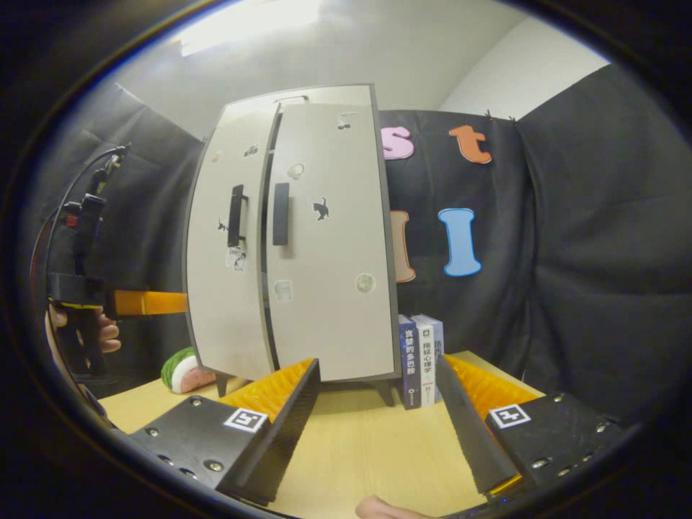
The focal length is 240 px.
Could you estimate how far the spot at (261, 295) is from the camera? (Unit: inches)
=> 17 in
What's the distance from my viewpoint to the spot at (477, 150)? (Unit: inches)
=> 35 in
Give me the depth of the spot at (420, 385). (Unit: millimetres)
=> 448 mm
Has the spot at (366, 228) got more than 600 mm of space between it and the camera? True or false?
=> false
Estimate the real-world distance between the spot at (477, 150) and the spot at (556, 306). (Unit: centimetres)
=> 94 cm
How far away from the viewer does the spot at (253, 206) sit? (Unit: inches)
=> 18 in
